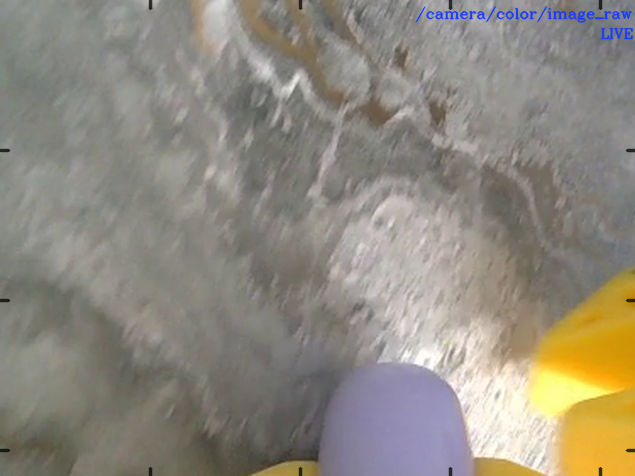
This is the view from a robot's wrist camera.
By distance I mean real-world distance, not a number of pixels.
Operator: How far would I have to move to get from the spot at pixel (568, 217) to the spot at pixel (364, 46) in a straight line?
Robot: 7.7 centimetres
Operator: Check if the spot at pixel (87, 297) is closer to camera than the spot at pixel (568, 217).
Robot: Yes
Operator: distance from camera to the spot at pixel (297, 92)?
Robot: 10.0 centimetres
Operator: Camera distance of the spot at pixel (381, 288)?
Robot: 11.8 centimetres
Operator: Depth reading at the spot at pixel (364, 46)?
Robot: 10.8 centimetres
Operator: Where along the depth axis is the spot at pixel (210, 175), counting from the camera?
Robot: 9.3 centimetres
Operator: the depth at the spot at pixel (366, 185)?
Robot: 11.2 centimetres
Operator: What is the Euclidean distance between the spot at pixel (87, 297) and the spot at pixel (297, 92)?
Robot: 4.2 centimetres
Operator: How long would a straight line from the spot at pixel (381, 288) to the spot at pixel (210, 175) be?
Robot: 4.0 centimetres
